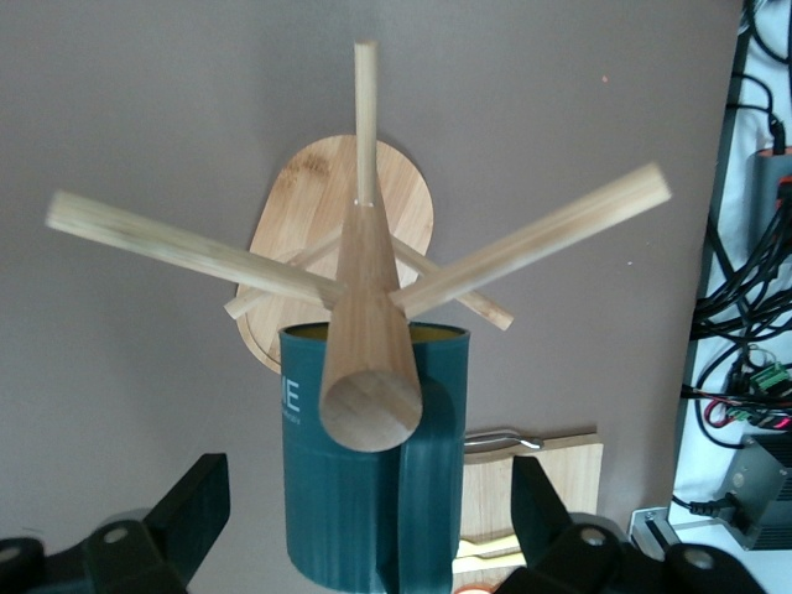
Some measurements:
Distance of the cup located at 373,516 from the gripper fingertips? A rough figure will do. 1 centimetre
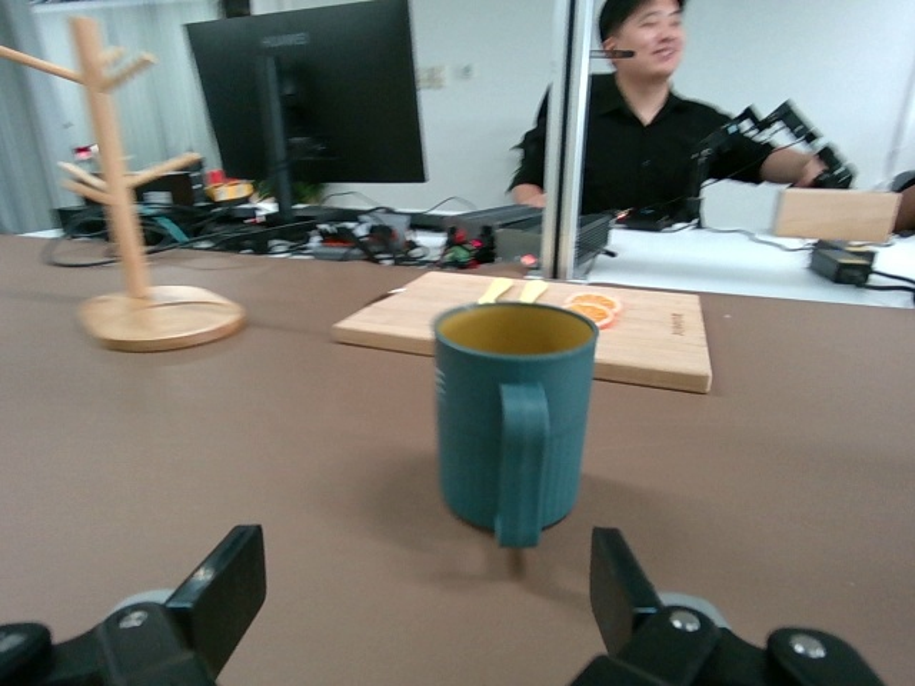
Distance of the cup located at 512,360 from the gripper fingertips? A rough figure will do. 10 centimetres
